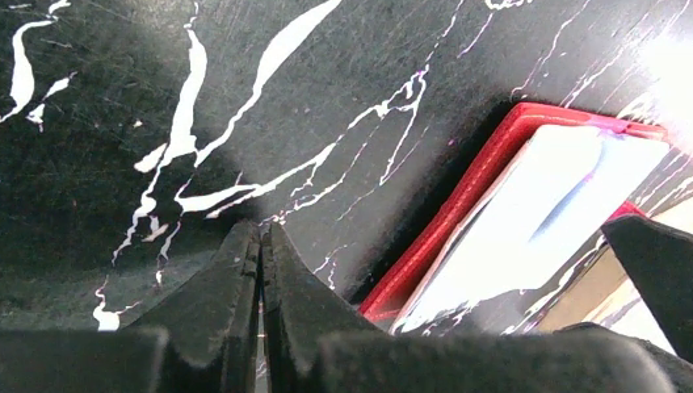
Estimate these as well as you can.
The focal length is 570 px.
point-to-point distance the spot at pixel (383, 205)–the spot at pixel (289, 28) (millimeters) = 86
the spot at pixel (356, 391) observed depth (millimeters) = 33
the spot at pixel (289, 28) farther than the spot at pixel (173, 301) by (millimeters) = 22
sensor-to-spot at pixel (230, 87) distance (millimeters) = 110
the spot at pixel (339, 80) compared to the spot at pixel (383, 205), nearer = spot at pixel (339, 80)
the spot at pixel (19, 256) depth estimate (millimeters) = 108
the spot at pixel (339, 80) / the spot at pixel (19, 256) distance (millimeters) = 78
